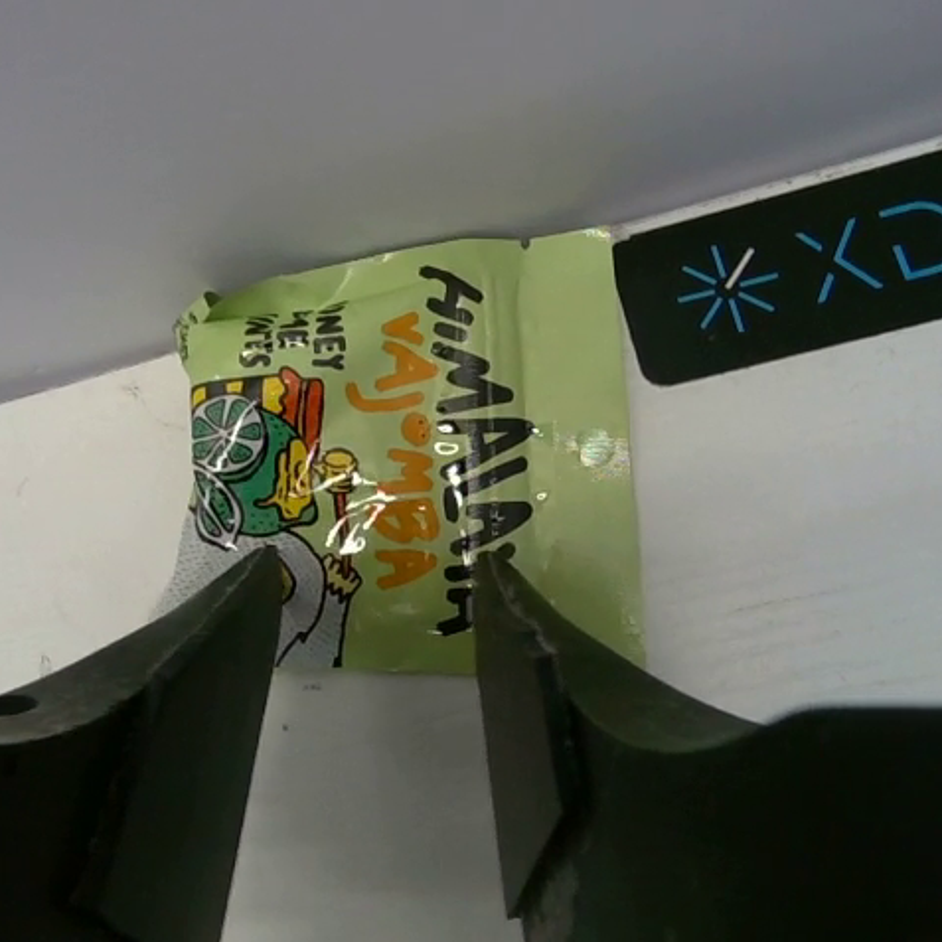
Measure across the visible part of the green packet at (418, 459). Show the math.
Real size ~ 8.1 cm
Opposite edges: (195, 474), (628, 445)
Size in pixels = sqrt((628 - 195)**2 + (474 - 445)**2) = 434 px
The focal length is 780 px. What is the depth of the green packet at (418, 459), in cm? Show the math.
Depth = focal length * real size / size in pixels = 780 * 8.1 / 434 = 14.6 cm
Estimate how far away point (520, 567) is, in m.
0.138
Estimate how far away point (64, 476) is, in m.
0.175
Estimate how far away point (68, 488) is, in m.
0.174
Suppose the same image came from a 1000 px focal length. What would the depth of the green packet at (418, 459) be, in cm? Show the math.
Depth = focal length * real size / size in pixels = 1000 * 8.1 / 434 = 18.7 cm
